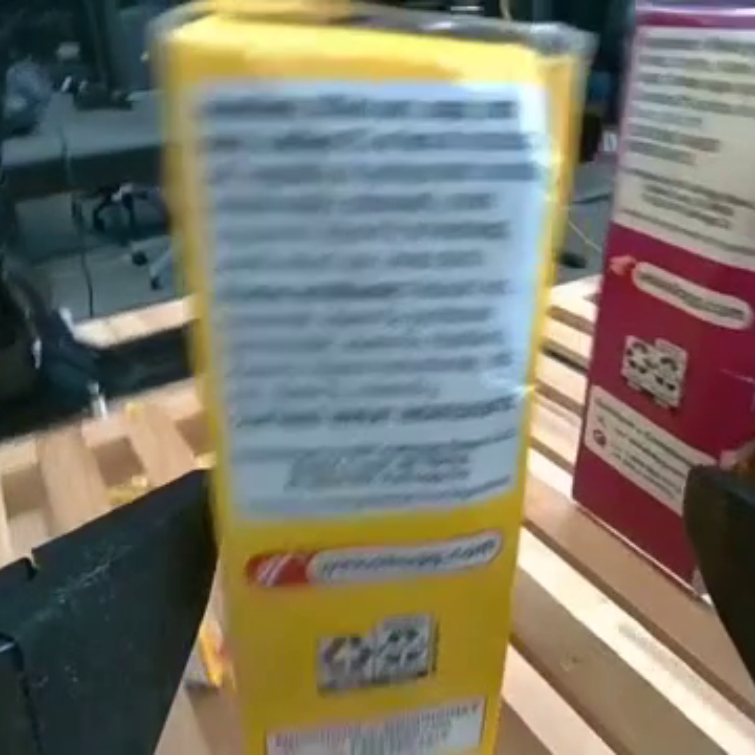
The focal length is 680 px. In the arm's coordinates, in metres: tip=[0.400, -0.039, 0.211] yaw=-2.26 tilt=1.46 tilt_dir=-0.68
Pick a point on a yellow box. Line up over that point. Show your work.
Yellow box: at (365, 315)
Going straight down, the gripper lands at: (457, 722)
Error right in the image ≈ -0.013 m
Error up in the image ≈ -0.019 m, after correcting for the viewing angle (in raw pixels, the point is above the landing spot)
Image right, in the arm's axes = (cos(yaw), sin(yaw)) = (cos(-2.26), sin(-2.26)) = (-0.636, -0.772)
Image up, in the arm's axes = (-sin(yaw), cos(yaw)) = (0.772, -0.636)
Move = error right × image right + error up × image up = -0.013 × (-0.636, -0.772) + (-0.019) × (0.772, -0.636) = (-0.006, 0.022) m
New position = tip + move = (0.400, -0.039) + (-0.006, 0.022) = (0.394, -0.017) m
Distance to move = √((-0.006)² + 0.022²) = 0.023 m
Already lined up (within 0.02 m)? 0.023 ≥ 0.02, so no
